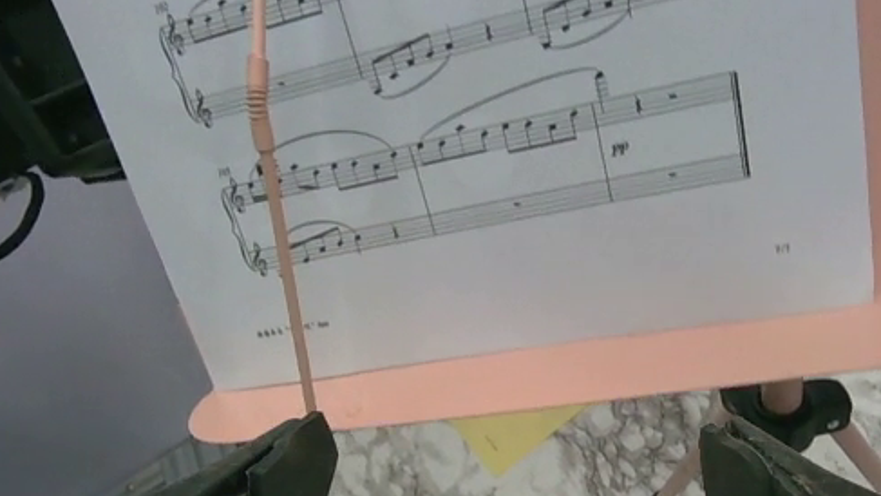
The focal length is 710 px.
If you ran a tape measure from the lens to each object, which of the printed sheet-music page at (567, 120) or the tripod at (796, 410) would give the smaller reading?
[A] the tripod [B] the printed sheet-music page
B
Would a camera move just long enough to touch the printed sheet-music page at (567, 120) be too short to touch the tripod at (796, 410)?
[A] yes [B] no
A
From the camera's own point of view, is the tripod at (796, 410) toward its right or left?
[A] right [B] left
A
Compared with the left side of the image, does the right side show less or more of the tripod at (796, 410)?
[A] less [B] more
B
